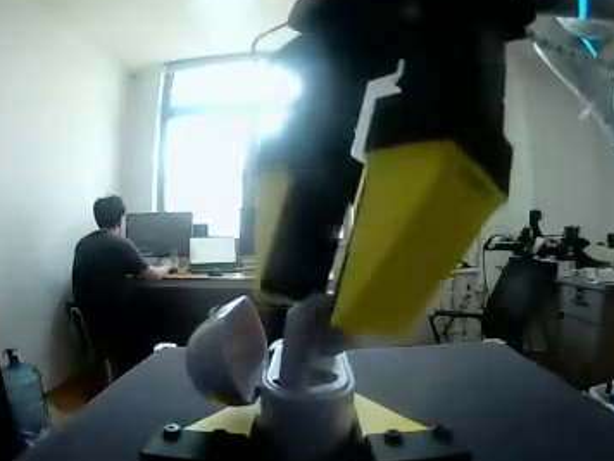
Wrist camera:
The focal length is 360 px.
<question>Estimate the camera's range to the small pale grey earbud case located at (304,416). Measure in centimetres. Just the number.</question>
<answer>8.4</answer>
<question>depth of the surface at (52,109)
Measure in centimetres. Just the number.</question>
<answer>186.3</answer>
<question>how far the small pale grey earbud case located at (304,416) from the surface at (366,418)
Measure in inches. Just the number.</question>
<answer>0.8</answer>
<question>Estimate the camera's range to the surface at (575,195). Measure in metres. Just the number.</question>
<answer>2.595</answer>
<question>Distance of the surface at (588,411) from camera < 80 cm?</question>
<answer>Yes.</answer>
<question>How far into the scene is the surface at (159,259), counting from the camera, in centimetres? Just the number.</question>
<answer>248.8</answer>
